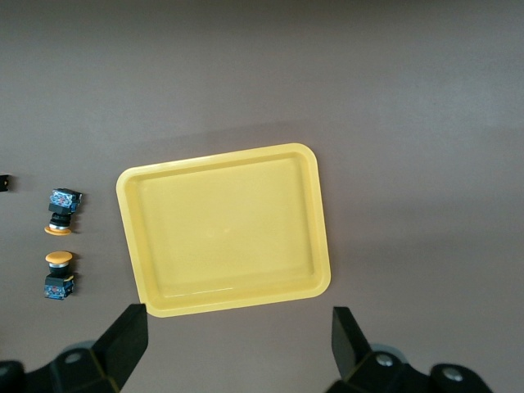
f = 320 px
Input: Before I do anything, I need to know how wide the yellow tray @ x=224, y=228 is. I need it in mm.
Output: approximately 336mm
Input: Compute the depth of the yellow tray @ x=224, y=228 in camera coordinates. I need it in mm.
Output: approximately 557mm
